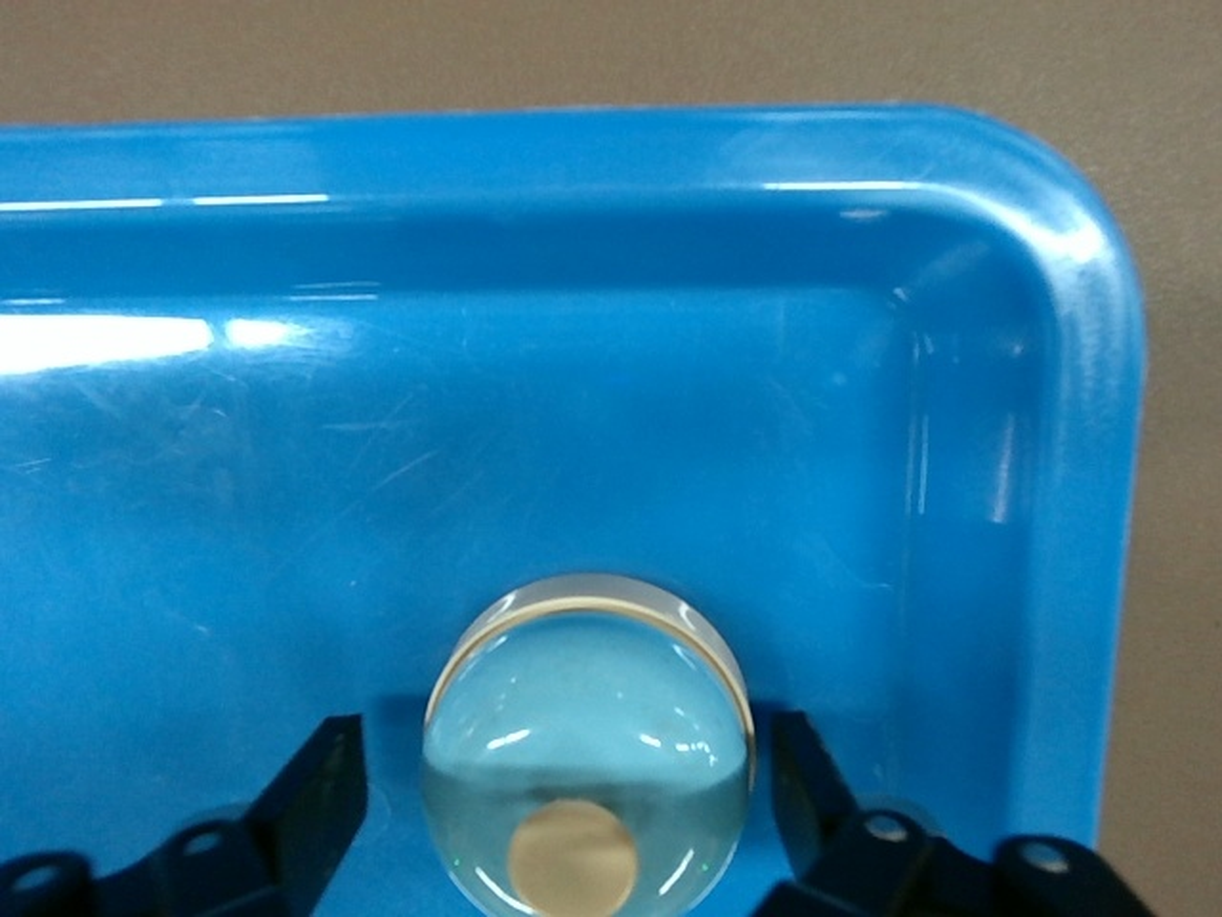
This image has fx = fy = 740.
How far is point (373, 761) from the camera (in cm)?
15.6
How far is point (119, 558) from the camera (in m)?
0.152
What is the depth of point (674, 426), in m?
0.142
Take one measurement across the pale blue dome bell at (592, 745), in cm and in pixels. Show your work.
Real size ≈ 5.9 cm
Endpoints: (422, 745), (755, 745)
Size in pixels = 755 − 422 = 333 px
